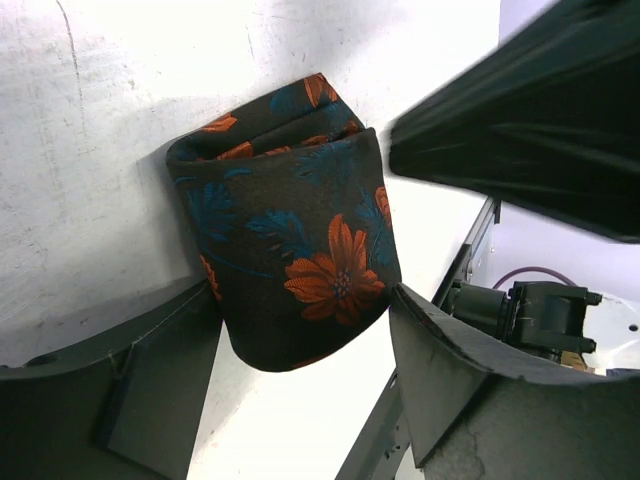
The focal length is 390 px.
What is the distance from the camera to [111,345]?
8.4cm

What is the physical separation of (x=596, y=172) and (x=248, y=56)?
125 millimetres

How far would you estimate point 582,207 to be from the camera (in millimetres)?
118

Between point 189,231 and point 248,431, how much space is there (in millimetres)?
104

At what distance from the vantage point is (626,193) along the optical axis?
0.378 feet

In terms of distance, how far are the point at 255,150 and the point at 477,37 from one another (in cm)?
39.6

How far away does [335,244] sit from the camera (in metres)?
0.127

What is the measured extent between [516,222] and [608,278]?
173 millimetres

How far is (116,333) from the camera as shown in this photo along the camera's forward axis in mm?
91

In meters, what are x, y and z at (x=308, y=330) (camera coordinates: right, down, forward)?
(-0.003, 0.028, 0.128)

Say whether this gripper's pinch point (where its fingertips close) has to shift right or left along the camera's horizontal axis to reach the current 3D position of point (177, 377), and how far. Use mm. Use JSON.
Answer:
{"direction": "left", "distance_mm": 32}

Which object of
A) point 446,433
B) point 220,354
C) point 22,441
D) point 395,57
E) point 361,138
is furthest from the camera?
point 395,57

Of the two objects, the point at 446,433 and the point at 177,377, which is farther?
the point at 177,377

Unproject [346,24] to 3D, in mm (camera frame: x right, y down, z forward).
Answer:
(15, -115, 204)

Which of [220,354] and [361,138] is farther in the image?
[220,354]

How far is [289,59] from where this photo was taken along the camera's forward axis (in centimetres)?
17.0

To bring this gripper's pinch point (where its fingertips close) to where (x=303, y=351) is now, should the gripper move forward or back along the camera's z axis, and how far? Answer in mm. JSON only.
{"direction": "back", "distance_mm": 20}

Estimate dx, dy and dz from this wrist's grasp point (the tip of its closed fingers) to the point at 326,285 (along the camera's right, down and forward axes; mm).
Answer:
(8, -4, -22)

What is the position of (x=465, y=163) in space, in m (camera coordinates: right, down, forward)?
(0.047, -0.026, 0.125)

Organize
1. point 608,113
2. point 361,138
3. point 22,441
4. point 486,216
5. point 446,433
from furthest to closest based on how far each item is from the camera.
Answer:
point 486,216 → point 361,138 → point 608,113 → point 446,433 → point 22,441

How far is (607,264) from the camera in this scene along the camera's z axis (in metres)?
0.648

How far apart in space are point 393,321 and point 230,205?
69mm

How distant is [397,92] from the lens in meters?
0.271

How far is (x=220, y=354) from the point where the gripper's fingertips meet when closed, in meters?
0.046

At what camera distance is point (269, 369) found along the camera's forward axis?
0.427 ft

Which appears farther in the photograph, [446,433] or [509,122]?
[509,122]

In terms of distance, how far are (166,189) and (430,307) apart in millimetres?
91
